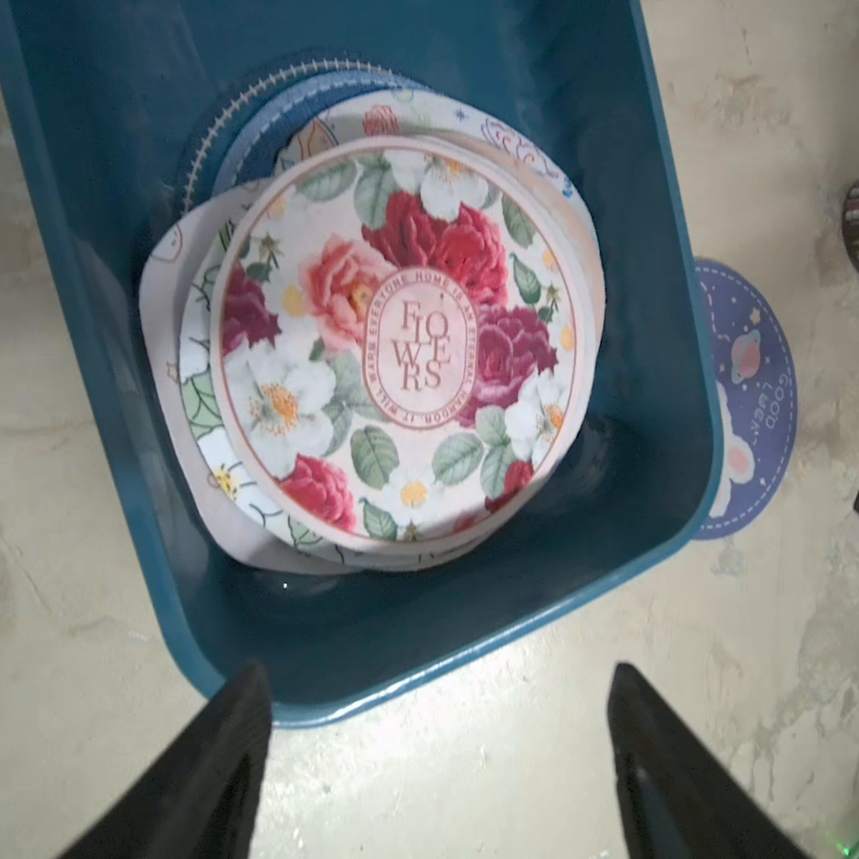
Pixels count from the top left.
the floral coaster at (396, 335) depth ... 21.6 cm
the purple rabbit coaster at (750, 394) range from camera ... 32.9 cm
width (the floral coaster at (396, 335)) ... 17.4 cm
